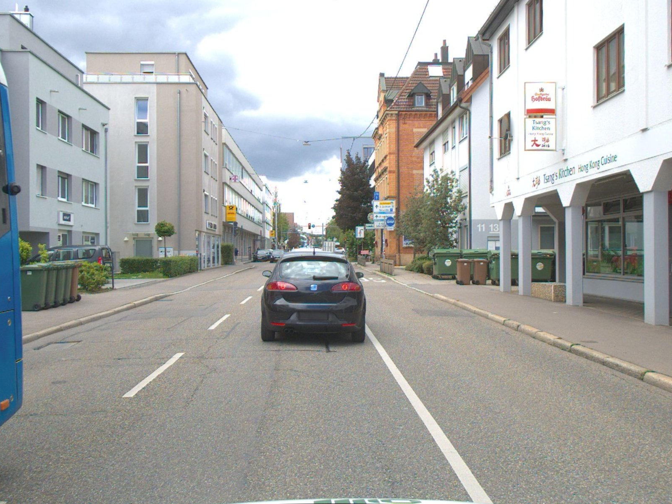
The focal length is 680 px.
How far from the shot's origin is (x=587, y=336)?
37.5ft

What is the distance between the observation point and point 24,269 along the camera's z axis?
503 centimetres

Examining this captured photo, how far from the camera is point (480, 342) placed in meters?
11.4

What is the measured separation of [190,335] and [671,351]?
786 cm

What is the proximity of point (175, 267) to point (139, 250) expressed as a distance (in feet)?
34.4

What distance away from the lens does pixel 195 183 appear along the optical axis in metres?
44.4

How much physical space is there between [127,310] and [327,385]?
11.8 m

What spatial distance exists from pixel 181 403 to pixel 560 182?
13819mm

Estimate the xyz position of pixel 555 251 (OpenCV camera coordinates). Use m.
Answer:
(9.37, -0.01, 28.97)

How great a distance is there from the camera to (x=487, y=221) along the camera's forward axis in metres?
33.7

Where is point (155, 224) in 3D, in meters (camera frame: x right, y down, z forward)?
(-11.81, -1.74, 44.35)

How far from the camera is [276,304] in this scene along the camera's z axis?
1043 centimetres

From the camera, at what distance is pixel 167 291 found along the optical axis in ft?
83.6

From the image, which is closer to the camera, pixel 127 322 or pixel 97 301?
pixel 127 322

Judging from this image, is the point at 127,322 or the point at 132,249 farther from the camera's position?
the point at 132,249

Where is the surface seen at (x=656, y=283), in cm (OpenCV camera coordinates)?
(612, 57, 1298)

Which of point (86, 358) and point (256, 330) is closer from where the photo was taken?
point (86, 358)

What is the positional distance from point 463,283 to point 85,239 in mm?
20176

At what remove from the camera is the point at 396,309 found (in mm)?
17416

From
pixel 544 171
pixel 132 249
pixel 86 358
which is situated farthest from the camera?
pixel 132 249

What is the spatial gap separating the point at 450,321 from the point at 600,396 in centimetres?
737

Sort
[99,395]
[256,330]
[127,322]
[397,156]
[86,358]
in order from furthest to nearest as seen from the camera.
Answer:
[397,156], [127,322], [256,330], [86,358], [99,395]

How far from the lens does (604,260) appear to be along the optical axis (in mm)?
23945
